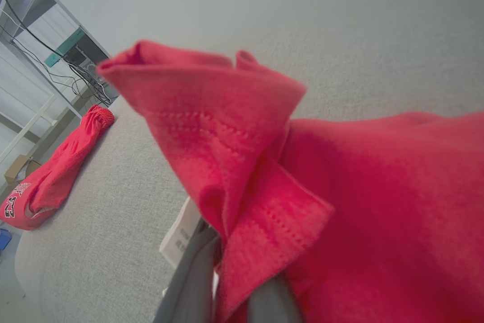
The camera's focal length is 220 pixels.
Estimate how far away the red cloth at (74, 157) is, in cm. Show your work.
Physical size ≈ 21.4 cm
Opposite edges: (11, 224), (113, 117)
Apparent size = √((113 - 11)² + (224 - 117)²) = 148 px
Distance from the camera = focal length · physical size / apparent size = 220 · 21.4 / 148 = 31.8 cm
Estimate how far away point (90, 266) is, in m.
0.206
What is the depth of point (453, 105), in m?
0.113
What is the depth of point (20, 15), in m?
0.785
